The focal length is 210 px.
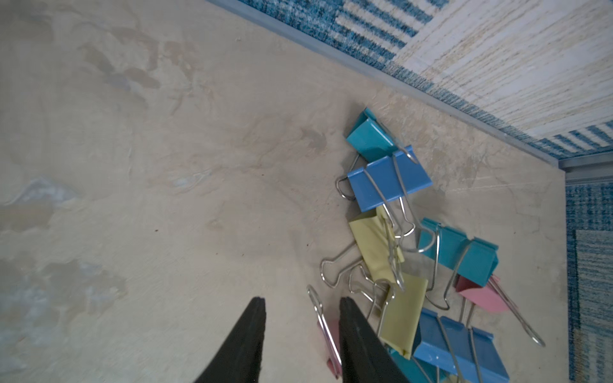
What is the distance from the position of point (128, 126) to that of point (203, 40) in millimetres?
77

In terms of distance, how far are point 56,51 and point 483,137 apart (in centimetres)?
37.5

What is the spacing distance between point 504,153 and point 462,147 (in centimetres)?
7.6

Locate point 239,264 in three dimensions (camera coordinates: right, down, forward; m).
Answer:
(-0.044, 0.048, 0.149)

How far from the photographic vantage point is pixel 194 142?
0.147 m

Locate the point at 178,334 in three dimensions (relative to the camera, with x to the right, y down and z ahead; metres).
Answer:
(-0.077, 0.084, 0.133)

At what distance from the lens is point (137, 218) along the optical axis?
13.2cm

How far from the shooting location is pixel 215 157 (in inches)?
5.93

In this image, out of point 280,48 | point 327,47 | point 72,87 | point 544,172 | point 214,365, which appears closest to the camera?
point 214,365

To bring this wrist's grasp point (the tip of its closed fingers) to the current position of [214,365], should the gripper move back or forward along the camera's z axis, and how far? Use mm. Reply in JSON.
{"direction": "back", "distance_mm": 34}

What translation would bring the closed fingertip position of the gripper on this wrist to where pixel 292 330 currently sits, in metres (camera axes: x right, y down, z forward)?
(-0.008, 0.045, 0.062)

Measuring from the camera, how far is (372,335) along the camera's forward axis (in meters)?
0.073

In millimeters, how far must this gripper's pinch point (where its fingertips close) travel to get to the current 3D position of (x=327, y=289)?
80

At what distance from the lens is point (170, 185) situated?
13.9 cm

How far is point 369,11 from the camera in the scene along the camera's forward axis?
18.2cm

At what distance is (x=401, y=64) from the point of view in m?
0.226

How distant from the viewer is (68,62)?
127 millimetres

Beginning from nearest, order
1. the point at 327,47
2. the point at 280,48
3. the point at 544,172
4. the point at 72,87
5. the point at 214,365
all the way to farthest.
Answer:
the point at 214,365, the point at 72,87, the point at 280,48, the point at 327,47, the point at 544,172

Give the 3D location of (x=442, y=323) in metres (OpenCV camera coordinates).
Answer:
(0.110, 0.099, 0.170)

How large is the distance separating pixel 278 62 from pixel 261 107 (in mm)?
40

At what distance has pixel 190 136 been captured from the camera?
146 millimetres

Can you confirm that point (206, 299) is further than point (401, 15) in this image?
No

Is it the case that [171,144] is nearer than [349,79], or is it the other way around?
[171,144]

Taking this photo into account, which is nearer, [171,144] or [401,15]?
[171,144]

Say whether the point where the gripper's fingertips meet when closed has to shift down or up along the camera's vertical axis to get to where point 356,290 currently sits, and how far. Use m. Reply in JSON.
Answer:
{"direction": "down", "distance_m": 0.025}

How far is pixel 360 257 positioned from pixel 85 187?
192 millimetres

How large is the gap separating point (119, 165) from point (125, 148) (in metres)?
0.010
